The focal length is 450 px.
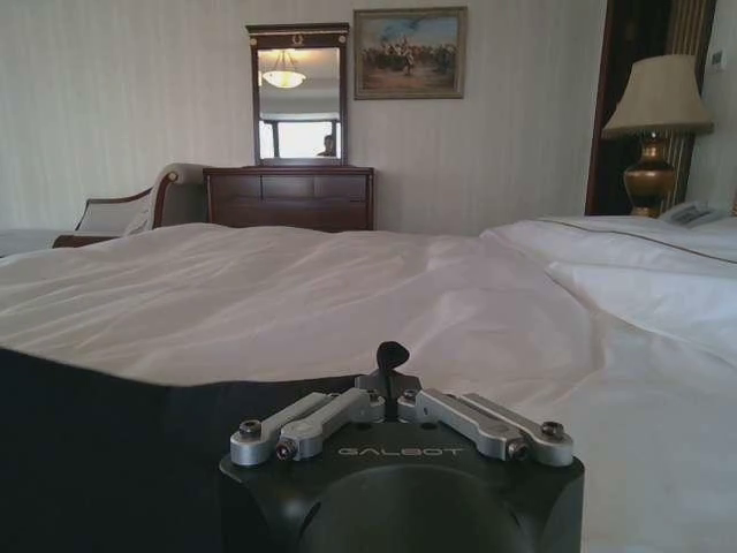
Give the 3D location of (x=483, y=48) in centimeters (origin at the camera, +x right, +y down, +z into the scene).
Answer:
(85.7, -165.8, 319.7)

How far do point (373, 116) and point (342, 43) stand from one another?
1.812 feet

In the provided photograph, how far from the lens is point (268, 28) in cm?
320.1

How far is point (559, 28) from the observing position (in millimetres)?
3126

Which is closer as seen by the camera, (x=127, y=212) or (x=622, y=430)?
(x=622, y=430)

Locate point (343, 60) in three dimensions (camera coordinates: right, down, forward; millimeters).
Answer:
(-141, -1599, 3252)

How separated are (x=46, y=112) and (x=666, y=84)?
4.174 m

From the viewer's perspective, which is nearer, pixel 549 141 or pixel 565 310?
pixel 565 310

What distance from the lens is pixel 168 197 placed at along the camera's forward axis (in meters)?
2.903

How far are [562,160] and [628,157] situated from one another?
0.423 meters

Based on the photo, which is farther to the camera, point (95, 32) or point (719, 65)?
point (95, 32)

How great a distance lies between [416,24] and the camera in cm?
318.8

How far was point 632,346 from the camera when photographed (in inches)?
19.26

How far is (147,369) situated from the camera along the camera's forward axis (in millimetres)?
404

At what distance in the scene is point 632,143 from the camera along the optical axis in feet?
10.004

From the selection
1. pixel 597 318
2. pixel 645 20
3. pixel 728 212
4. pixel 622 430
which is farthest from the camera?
pixel 645 20

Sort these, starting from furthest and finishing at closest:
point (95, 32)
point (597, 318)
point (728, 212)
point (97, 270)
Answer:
point (95, 32) → point (728, 212) → point (97, 270) → point (597, 318)

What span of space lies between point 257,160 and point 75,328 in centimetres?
312.1

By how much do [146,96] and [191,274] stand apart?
3.321m

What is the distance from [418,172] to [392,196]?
269 millimetres

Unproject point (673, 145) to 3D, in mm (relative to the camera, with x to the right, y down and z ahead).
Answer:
(1451, -633, 2088)

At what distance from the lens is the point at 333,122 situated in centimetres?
336.5

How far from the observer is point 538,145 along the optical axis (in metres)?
3.303
